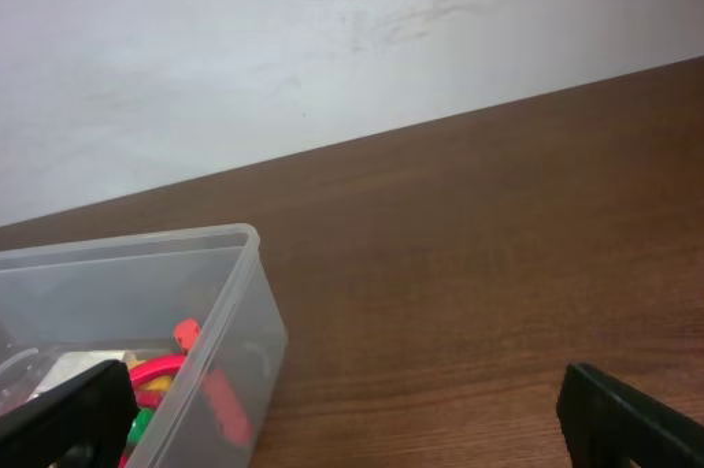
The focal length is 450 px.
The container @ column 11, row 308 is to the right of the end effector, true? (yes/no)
no
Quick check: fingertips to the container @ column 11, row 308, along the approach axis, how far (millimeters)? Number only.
247
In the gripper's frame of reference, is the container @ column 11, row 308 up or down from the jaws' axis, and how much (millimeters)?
161 down
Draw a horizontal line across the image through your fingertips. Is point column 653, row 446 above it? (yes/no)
no
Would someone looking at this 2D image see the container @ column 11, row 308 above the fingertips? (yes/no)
yes
